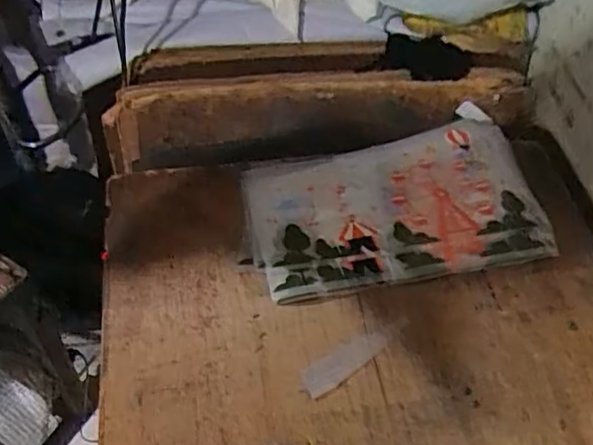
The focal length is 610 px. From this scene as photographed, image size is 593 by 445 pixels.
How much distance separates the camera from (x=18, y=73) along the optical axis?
1.63 m

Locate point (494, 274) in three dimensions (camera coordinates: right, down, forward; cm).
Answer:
(23.4, 6.5, 74.3)

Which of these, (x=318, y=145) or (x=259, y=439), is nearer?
(x=259, y=439)

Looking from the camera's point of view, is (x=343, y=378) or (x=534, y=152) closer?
(x=343, y=378)

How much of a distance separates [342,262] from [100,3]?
21.48 inches

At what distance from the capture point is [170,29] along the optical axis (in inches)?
37.36

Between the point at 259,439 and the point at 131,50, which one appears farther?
the point at 131,50

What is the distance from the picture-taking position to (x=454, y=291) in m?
0.72

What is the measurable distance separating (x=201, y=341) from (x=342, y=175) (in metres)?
0.31

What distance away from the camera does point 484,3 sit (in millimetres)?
909

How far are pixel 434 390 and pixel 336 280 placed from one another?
169 millimetres

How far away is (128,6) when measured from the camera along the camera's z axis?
904 millimetres

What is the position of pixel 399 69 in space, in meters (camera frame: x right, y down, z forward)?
(0.148, -0.218, 0.947)

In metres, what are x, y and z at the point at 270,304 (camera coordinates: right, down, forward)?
(-0.031, 0.095, 0.690)

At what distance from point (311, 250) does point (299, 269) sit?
0.103 feet

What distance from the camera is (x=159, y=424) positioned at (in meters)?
0.58

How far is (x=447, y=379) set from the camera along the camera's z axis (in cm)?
64.6

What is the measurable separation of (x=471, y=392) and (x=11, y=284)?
0.69 m

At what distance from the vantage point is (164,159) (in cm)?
86.2

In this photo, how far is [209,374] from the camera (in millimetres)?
626

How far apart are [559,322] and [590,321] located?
0.04 m
